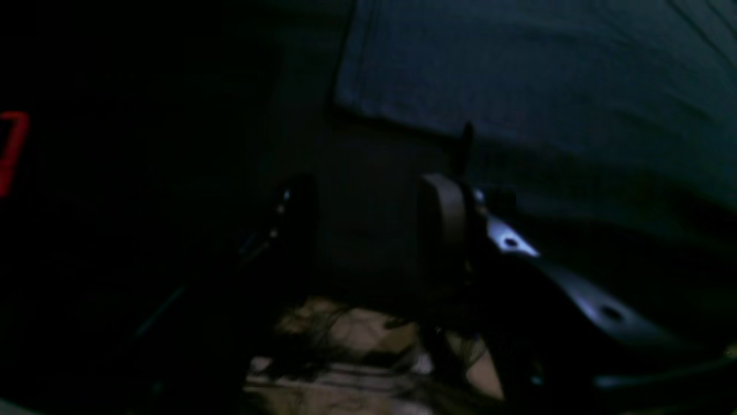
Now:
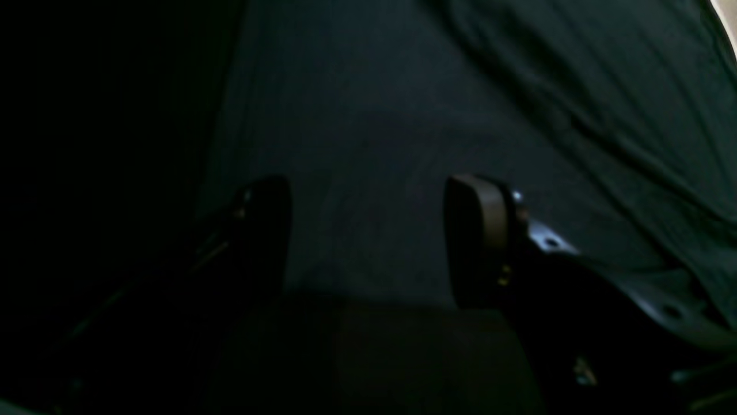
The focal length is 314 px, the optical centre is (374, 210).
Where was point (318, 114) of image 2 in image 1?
[424, 15]
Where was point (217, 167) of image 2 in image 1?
[358, 37]
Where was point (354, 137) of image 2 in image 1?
[452, 30]
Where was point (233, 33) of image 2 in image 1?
out of view
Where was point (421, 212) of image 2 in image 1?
[511, 81]
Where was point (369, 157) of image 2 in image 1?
[465, 42]
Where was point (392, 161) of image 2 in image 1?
[484, 46]
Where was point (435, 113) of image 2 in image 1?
[517, 19]
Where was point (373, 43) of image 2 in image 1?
out of view
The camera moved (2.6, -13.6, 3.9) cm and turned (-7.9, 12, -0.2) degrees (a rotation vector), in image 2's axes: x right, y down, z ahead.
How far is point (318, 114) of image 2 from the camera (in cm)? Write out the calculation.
Match in image 1: (424, 15)
Lens distortion: small
With the camera's turn undone = (424, 15) rotated by (7.9, -12, 0.2) degrees = (360, -48)
Parallax in y = -48 - 114 = -162 px
Pixels from centre = -48 - 210 = -258 px
Depth = (focal length * move down - pixels from centre * move ahead) / parallax = (314 * (-13.6) - (-258) * 3.9) / (-162) = (-4270.4 - (-1006.2)) / (-162) = -3264.2 / (-162) = 20.1 cm
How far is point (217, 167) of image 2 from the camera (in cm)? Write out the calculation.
Match in image 1: (358, 37)
Lens distortion: small
With the camera's turn undone = (358, 37) rotated by (7.9, -12, 0.2) degrees = (286, -32)
Parallax in y = -32 - 167 = -199 px
Pixels from centre = -32 - 210 = -242 px
Depth = (focal length * move down - pixels from centre * move ahead) / parallax = (314 * (-13.6) - (-242) * 3.9) / (-199) = (-4270.4 - (-943.8)) / (-199) = -3326.6 / (-199) = 16.7 cm
